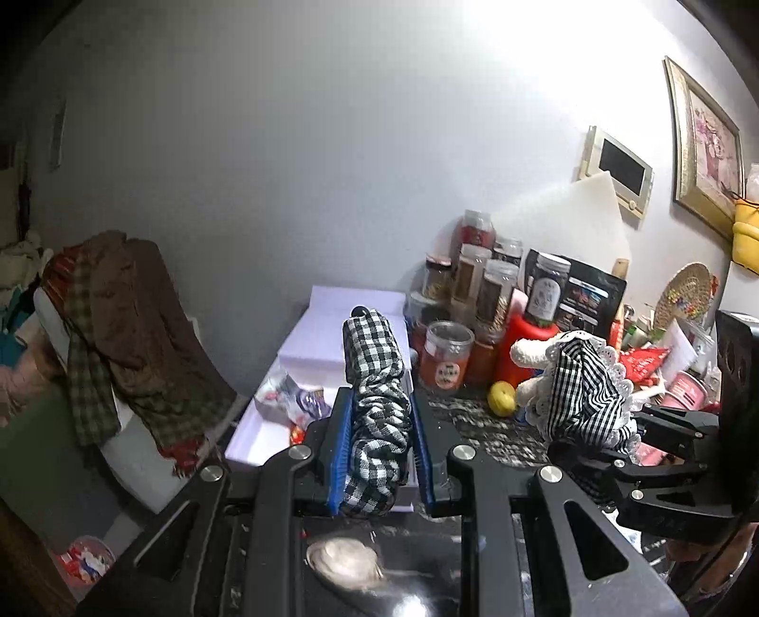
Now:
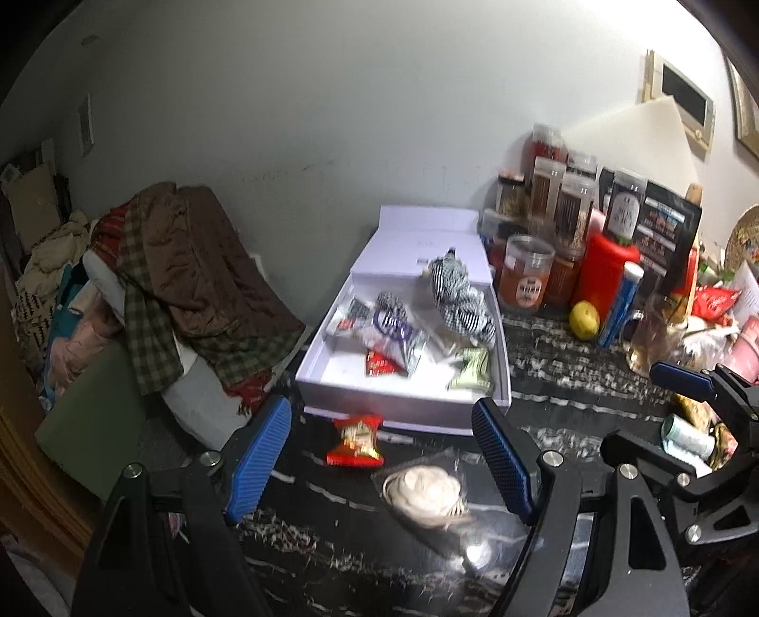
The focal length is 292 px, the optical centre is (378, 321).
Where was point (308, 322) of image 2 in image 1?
[239, 390]
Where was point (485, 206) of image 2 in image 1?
[412, 289]
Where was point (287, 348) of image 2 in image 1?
[219, 415]
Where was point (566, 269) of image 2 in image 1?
[486, 351]
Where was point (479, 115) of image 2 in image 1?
[414, 199]
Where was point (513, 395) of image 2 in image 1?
hidden
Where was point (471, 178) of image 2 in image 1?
[400, 261]
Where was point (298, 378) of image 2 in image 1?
[226, 456]
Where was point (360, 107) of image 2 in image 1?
[303, 184]
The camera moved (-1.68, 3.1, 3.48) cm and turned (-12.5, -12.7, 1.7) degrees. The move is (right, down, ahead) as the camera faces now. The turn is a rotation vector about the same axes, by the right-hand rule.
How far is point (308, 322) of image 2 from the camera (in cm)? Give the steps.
In image 1: (239, 390)
Lens distortion: too large to triangulate
Depth by eye: about 100.1 cm
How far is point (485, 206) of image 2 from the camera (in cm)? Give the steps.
In image 1: (412, 289)
Lens distortion: too large to triangulate
Depth by eye: about 58.3 cm
